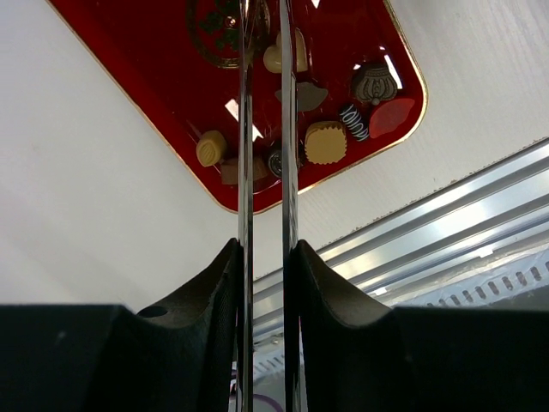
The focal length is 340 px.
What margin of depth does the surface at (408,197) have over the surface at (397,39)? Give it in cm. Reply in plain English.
Compared with the surface at (397,39), the surface at (408,197) is farther from the lens by 7.2 cm.

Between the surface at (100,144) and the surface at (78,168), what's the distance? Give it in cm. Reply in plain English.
A straight line from the surface at (100,144) to the surface at (78,168) would be 3.8 cm long.

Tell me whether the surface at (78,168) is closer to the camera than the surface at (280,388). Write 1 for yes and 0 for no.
1

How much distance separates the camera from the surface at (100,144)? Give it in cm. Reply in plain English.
Seen from the camera, the surface at (100,144) lies at a depth of 27.7 cm.

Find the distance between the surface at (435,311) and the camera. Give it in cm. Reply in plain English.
The range from the camera to the surface at (435,311) is 3.5 cm.

